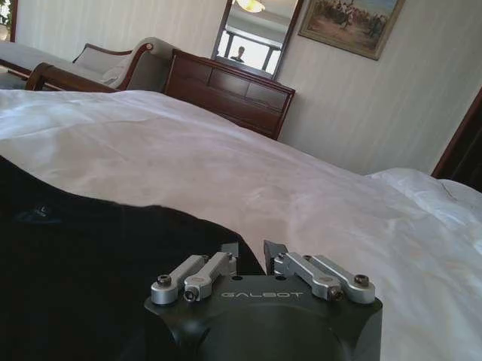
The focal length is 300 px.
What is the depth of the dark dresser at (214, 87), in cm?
272.4
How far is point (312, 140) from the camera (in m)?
3.065
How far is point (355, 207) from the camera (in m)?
0.574
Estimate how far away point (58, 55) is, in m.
3.357
